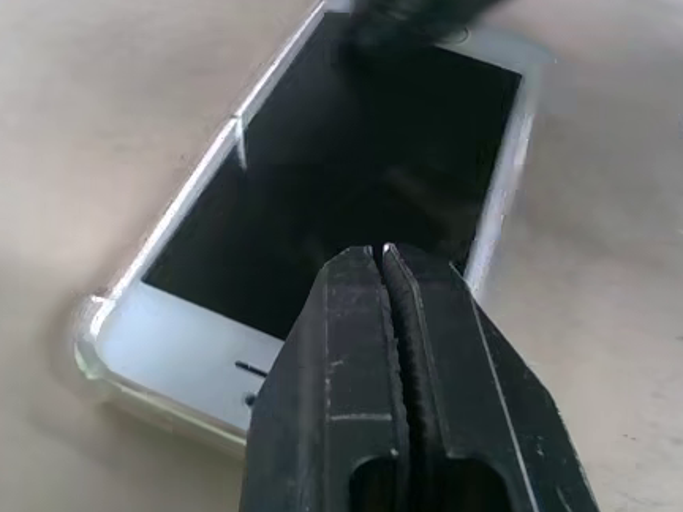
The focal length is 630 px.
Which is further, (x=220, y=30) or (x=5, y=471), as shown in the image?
(x=220, y=30)

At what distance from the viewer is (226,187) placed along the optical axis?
0.120 meters

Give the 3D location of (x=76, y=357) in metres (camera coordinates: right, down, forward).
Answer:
(-0.041, 0.016, 0.095)

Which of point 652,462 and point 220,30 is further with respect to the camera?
point 220,30

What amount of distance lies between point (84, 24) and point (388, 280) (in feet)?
0.323

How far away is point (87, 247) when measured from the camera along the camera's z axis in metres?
0.106

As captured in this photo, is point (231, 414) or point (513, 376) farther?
point (231, 414)

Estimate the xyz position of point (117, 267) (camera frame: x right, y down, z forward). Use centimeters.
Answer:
(-3.8, 0.2, 10.6)

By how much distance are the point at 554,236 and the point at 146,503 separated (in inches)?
3.73

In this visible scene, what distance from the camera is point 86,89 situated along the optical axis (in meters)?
0.126

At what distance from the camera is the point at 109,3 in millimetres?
142

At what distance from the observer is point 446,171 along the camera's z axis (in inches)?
5.32

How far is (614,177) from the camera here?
0.150m

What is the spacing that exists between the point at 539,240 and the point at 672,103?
80 mm

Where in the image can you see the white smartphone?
(339, 176)

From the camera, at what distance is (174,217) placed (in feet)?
0.374

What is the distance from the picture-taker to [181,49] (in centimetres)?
13.8

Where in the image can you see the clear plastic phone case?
(89,345)

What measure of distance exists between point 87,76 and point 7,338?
6.1 centimetres
